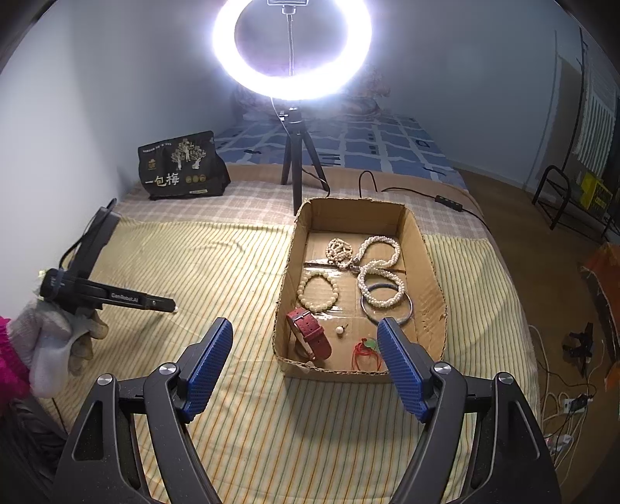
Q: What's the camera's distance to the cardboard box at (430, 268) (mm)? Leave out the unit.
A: 266
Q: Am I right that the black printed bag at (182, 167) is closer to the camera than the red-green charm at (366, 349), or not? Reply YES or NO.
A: NO
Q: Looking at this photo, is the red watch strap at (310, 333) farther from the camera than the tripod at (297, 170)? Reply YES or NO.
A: NO
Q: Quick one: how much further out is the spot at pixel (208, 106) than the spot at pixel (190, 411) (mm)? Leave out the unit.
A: 794
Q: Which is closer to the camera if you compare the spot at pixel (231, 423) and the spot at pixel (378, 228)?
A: spot at pixel (231, 423)
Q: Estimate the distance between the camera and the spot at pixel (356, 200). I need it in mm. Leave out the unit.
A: 364
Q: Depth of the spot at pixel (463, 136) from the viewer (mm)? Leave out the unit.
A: 1269
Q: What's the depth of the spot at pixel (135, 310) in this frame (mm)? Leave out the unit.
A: 298
